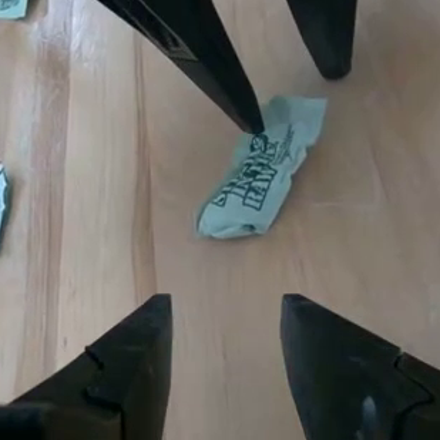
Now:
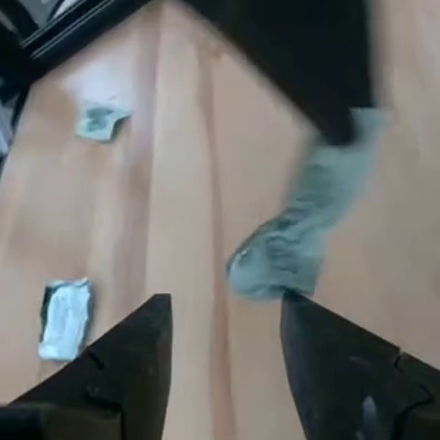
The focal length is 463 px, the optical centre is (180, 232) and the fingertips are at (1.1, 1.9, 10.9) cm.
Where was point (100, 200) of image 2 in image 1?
[16, 85]
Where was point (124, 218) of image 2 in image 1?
[42, 103]
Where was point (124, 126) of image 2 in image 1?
out of view
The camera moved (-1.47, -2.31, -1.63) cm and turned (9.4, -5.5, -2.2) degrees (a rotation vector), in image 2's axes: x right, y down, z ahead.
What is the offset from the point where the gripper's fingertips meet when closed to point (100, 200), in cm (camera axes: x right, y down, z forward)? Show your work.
Match in image 1: (16, 85)
Lens distortion: small
With the camera's turn undone = (16, 85) rotated by (-9.4, 5.5, 2.2) degrees = (74, 163)
Disparity in y = 163 − 200 = -37 px
Pixels from centre = 163 − 232 = -69 px
Depth = (focal length × move down − pixels from centre × move ahead) ÷ disparity = (463 × (-2.31) − (-69) × (-1.63)) ÷ (-37) = (-1069.53 − 112.47) ÷ (-37) = -1182 ÷ (-37) = 31.9 cm
Right of the camera = (x − centre x) × depth ÷ focal length = (100 − 180) × 31.9 ÷ 463 = -5.5 cm
Down from the camera = (y − centre y) × depth ÷ focal length = (200 − 232) × 31.9 ÷ 463 = -2.2 cm
Offset = (right, down, depth) − fingertips = (-5.5, -2.2, 31.9) − (1.1, 1.9, 10.9) = (-6.6, -4.1, 21.0) cm
If I closed now, would that point be between the fingertips? no
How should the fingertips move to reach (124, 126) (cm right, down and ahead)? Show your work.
Match in image 1: out of view, so can't triangulate
Estimated depth ≈ 34.7 cm
Right of the camera = (x − centre x) × depth ÷ focal length = (124 − 180) × 34.7 ÷ 463 = -4.2 cm
Down from the camera = (y − centre y) × depth ÷ focal length = (126 − 232) × 34.7 ÷ 463 = -7.9 cm
Offset = (right, down, depth) − fingertips = (-4.2, -7.9, 34.7) − (1.1, 1.9, 10.9) = (-5.3, -9.8, 23.8) cm
If I closed now, would that point be between the fingertips? no
